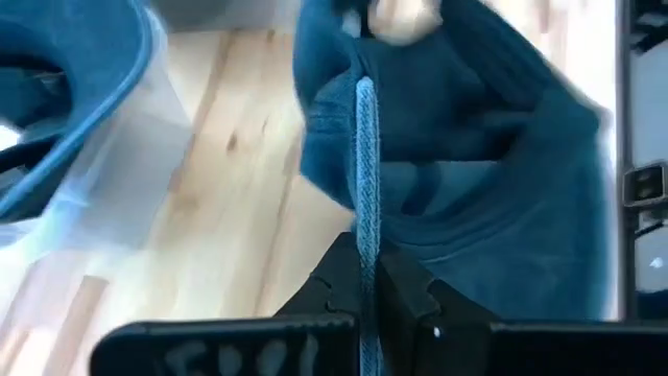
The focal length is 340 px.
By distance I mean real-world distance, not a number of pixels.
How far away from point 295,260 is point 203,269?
0.295 ft

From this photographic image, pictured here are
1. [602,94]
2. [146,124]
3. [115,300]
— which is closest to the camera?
[115,300]

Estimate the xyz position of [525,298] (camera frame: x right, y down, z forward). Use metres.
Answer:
(0.090, 0.051, 0.160)

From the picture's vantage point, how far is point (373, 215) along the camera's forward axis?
90 mm

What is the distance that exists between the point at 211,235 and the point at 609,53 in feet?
1.740

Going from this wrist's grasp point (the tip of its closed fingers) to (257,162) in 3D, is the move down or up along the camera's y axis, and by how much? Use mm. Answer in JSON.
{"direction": "up", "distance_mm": 49}

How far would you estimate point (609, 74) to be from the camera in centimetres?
42.1

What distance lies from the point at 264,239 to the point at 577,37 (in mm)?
465

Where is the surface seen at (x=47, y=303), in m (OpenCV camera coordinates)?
(-0.267, 0.104, 0.309)

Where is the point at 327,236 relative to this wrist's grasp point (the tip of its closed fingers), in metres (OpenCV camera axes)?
(-0.020, 0.027, 0.235)

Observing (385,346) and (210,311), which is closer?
(385,346)

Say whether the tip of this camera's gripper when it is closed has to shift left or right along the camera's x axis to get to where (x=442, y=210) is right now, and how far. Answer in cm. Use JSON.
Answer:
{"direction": "right", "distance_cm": 3.9}

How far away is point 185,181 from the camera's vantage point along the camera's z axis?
1.137ft

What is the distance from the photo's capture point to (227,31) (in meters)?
0.393

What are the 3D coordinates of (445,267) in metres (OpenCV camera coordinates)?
(0.050, 0.035, 0.156)

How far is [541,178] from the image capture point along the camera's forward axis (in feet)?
0.527

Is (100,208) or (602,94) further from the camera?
(602,94)

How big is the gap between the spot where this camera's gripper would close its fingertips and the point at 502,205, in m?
0.083

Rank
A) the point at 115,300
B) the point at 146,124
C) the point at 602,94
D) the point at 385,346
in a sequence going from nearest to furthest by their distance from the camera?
the point at 385,346, the point at 115,300, the point at 146,124, the point at 602,94

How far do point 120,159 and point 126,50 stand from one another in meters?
0.167

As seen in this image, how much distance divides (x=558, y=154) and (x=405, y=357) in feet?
0.461

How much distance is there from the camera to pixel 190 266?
1.073ft

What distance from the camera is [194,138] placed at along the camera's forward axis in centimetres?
35.9

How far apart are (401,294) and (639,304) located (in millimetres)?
419

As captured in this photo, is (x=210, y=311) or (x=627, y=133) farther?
(x=627, y=133)

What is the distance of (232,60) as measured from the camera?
0.384 metres

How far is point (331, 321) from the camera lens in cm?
3.6
